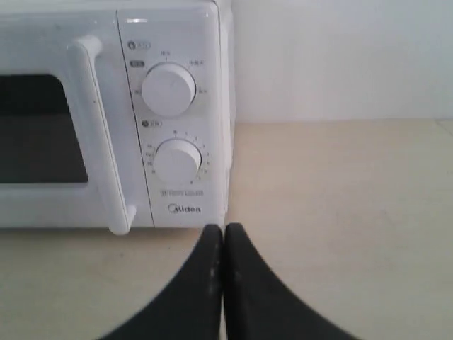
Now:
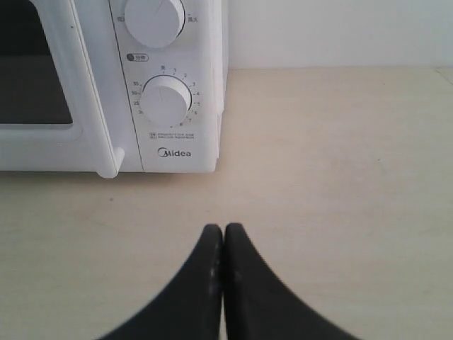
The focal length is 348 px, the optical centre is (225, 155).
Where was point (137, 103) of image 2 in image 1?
[150, 163]
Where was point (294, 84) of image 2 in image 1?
[298, 136]
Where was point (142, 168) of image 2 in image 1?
[153, 224]
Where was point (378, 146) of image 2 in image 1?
[382, 199]
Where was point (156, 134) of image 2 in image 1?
[167, 191]
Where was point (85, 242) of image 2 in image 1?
[97, 300]
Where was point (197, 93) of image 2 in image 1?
[206, 154]
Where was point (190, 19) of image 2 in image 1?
[200, 91]
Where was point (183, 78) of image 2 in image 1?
[194, 140]
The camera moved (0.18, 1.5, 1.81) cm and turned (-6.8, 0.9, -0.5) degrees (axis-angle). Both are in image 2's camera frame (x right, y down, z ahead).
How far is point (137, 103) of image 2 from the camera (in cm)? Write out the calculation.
Match in image 1: (150, 163)
Lens distortion: small
With the camera's turn undone = (150, 163) rotated by (6.8, -0.9, 0.5) degrees = (144, 121)
Shift in y = 121 - 103 = 18 px
Pixels from centre = 121 - 155 = -34 px
Depth = (focal length · move down - pixels from centre · move ahead) / shift = (348 · 1.5 - (-34) · 1.81) / 18 = (522 - (-61.54)) / 18 = 583.54 / 18 = 32.4 cm
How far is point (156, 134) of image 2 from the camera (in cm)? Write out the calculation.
Match in image 1: (167, 191)
Lens distortion: small
With the camera's turn undone = (167, 191) rotated by (6.8, -0.9, 0.5) degrees = (162, 149)
Shift in y = 149 - 134 = 15 px
Pixels from centre = 149 - 155 = -6 px
Depth = (focal length · move down - pixels from centre · move ahead) / shift = (348 · 1.5 - (-6) · 1.81) / 15 = (522 - (-10.86)) / 15 = 532.86 / 15 = 35.5 cm
